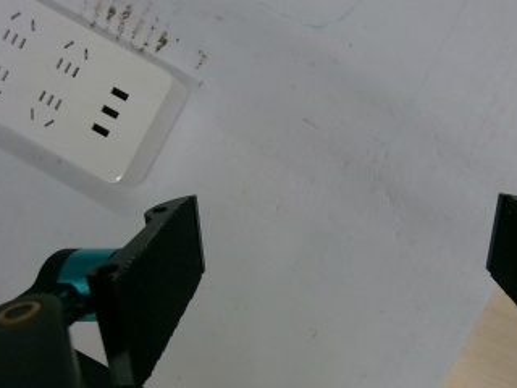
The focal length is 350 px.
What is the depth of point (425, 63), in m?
0.264
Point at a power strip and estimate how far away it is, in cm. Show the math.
Location: (62, 84)
Edges: (29, 138), (88, 28)
Apparent size = √((88 - 29)² + (138 - 28)²) = 125 px
Physical size ≈ 8.5 cm
Depth = focal length × physical size / apparent size = 350 × 8.5 / 125 = 23.8 cm
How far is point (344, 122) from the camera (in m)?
0.264
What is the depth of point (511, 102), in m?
0.262
